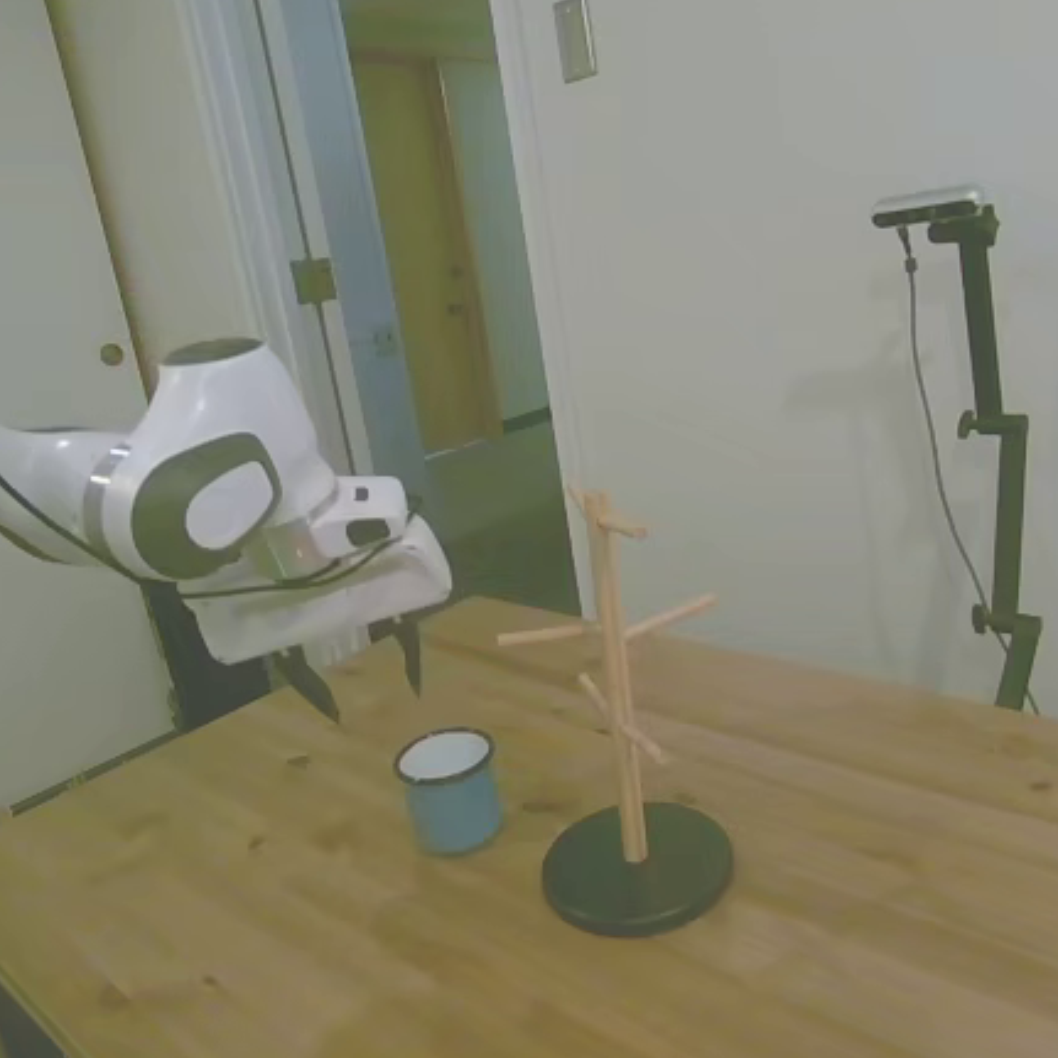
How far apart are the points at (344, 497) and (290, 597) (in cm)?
9.7
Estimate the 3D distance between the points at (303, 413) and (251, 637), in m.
0.200
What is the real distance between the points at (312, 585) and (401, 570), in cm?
7.0
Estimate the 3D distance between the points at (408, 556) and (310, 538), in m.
0.081
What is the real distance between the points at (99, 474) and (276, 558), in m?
0.142
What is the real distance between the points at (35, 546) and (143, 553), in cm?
11.4
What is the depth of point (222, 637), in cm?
77.2
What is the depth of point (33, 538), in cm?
65.0
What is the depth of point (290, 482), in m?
0.700
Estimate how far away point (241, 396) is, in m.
0.656
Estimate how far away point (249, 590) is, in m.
0.757
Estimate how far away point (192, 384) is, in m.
0.641
